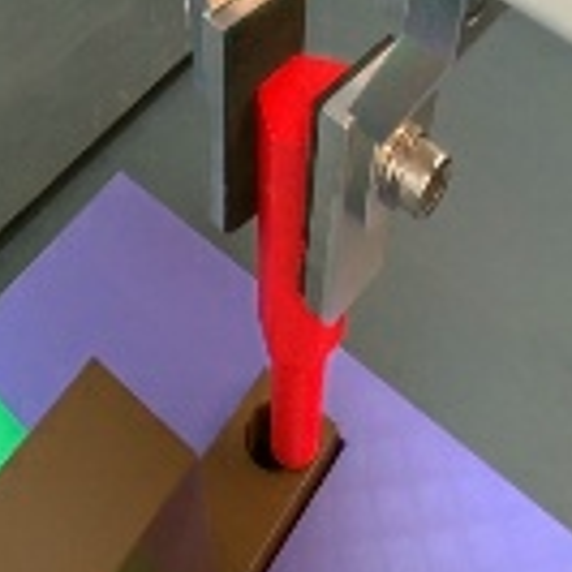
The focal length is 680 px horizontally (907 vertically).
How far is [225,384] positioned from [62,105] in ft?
0.603

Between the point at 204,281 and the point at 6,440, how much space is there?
108 millimetres

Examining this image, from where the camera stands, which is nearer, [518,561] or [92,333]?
[518,561]

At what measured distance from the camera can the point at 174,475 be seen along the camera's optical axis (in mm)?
129

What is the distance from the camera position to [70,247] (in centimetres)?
26.5

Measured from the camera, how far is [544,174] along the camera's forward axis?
0.369 meters

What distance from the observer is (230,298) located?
25.3 cm

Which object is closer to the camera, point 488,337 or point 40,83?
point 488,337

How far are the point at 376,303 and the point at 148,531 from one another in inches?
8.35

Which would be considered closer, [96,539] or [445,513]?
[96,539]

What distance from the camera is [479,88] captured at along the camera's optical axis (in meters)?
0.404

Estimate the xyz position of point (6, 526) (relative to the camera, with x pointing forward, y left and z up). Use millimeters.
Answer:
(122, 53, -34)

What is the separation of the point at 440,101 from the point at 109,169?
189 mm

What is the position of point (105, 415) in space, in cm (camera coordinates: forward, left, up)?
(13.5, 3.7, -2.0)

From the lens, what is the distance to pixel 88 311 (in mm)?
249

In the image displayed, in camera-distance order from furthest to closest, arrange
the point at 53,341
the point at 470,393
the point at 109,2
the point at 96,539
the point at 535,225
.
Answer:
the point at 109,2 > the point at 535,225 > the point at 470,393 > the point at 53,341 > the point at 96,539

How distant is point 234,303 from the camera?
0.828ft

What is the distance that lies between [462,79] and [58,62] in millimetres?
228

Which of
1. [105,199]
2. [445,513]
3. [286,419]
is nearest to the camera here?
[286,419]

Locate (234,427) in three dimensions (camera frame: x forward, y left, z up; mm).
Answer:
(215, 17, -34)

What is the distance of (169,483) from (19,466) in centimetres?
3.0

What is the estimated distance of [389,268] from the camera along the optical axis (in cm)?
33.4

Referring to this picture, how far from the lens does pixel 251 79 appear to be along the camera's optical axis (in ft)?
0.439
